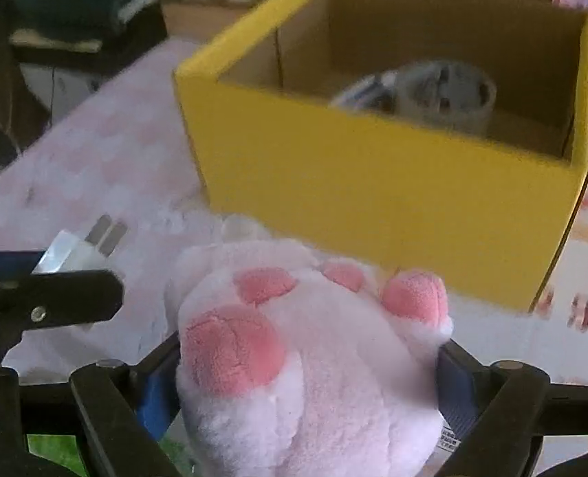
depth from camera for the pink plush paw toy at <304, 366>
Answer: I'd say 0.104 meters.
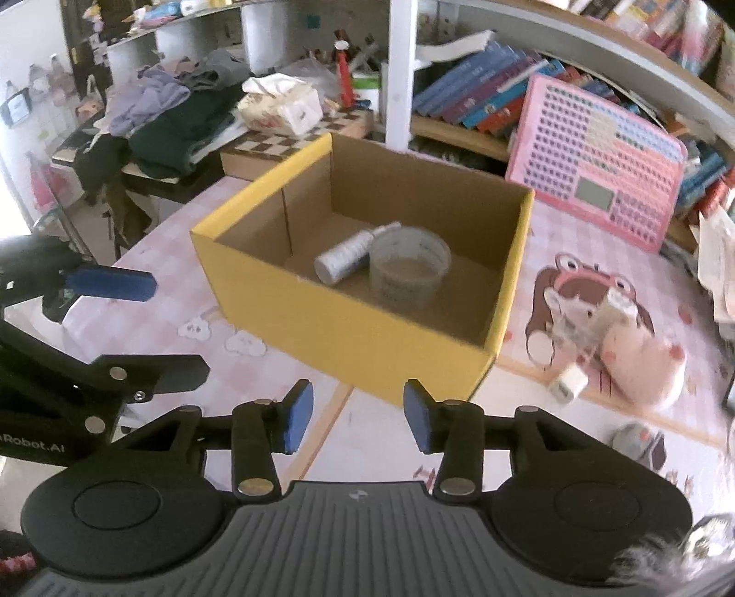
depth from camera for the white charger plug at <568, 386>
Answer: I'd say 0.263 meters.
